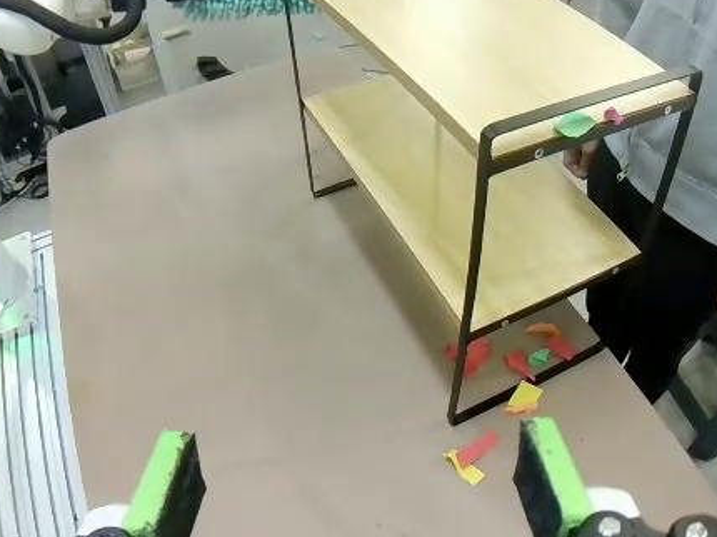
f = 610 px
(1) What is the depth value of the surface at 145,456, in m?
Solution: 0.609
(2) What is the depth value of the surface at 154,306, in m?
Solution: 0.758
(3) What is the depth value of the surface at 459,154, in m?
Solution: 0.622
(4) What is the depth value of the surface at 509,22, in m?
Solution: 0.463
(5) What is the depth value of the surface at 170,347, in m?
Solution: 0.710
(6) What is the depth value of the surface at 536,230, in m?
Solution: 0.528
